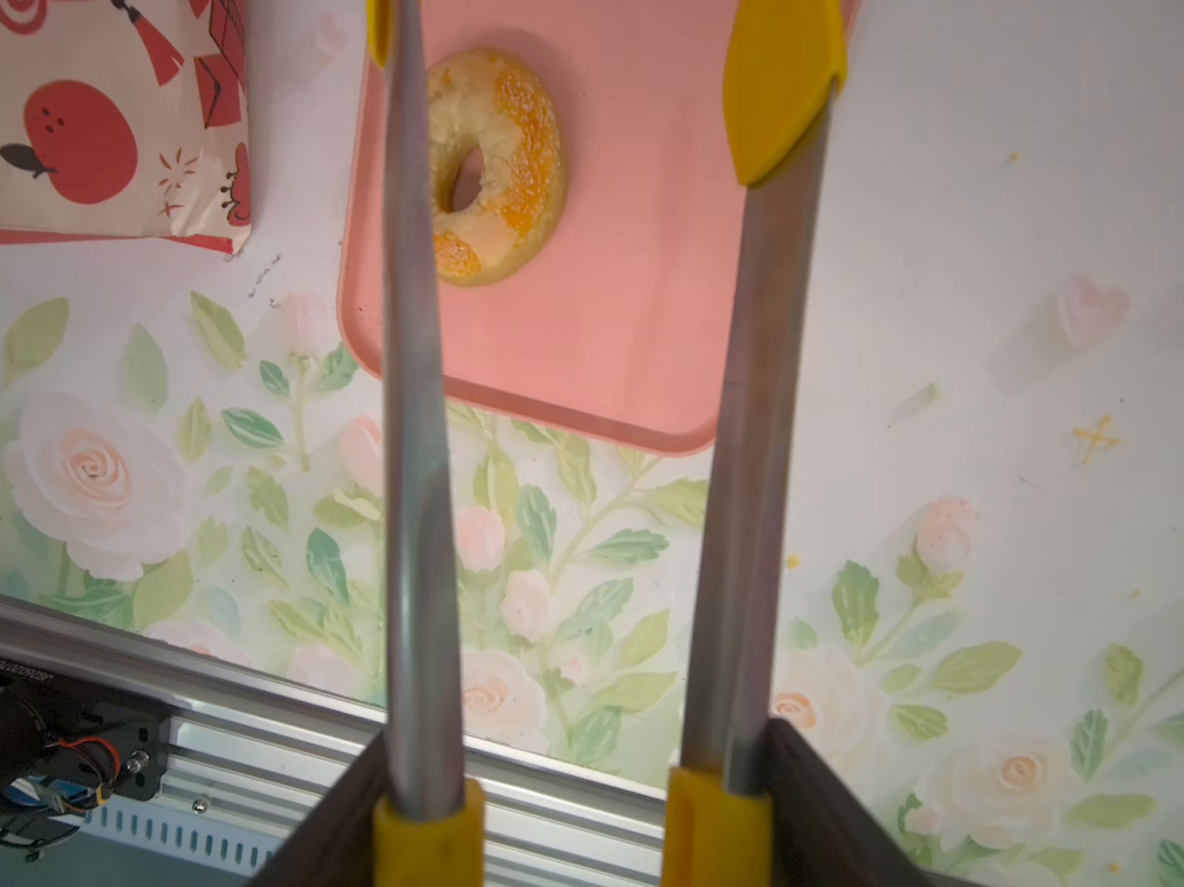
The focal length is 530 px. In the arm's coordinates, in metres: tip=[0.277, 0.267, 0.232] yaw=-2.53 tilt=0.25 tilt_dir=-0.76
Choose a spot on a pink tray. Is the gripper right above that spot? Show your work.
Pink tray: at (585, 345)
Spot straight below the gripper: (606, 443)
Gap right in the image ≈ -0.013 m
Gap up in the image ≈ 0.052 m
Image right, in the arm's axes = (cos(yaw), sin(yaw)) = (cos(-2.53), sin(-2.53)) = (-0.819, -0.574)
Image up, in the arm's axes = (-sin(yaw), cos(yaw)) = (0.574, -0.819)
Move = gap right × image right + gap up × image up = -0.013 × (-0.819, -0.574) + 0.052 × (0.574, -0.819) = (0.040, -0.035) m
New position = tip + move = (0.277, 0.267) + (0.040, -0.035) = (0.317, 0.232) m
Length of the move = √(0.040² + (-0.035)²) = 0.053 m
Lined up (within 0.02 m)? 0.053 ≥ 0.02, so no
